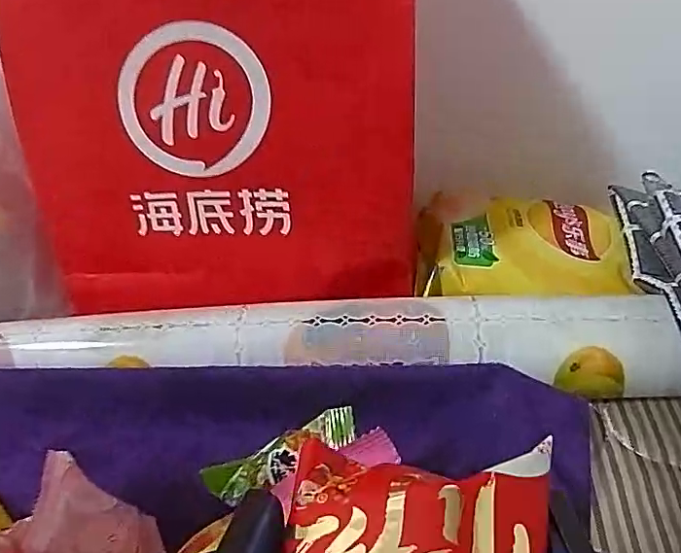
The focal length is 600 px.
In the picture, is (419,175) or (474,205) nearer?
(474,205)

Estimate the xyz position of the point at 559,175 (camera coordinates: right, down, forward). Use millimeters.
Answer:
(161, -79, 423)

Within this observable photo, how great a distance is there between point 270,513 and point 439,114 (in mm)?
359

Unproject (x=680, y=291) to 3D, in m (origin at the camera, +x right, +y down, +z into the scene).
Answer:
(0.193, 0.004, 0.303)

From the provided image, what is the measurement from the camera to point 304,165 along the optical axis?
30.2cm

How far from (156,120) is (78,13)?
2.91 inches

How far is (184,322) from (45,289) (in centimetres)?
15.0

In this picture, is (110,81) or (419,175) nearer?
(110,81)

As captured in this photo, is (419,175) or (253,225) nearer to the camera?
(253,225)

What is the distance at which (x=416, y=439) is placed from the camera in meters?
0.28

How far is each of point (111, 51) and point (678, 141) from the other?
1.280 ft

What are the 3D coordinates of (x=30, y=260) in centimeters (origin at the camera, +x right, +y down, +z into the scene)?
(-21.6, -1.6, 37.8)

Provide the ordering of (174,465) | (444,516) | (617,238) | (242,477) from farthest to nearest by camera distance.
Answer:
(617,238), (174,465), (242,477), (444,516)

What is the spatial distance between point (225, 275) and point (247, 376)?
0.07 m

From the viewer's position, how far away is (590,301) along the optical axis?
1.014ft

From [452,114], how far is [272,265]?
176 millimetres

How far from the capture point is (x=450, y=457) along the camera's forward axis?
27.1cm

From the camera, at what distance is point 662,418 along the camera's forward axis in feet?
0.96

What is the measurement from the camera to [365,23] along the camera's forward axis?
10.11 inches

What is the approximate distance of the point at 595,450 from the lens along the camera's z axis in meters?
0.28

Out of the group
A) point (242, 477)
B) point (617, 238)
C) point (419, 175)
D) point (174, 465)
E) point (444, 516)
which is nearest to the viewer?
point (444, 516)

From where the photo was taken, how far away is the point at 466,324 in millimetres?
300

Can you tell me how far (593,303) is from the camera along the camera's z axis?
1.007ft
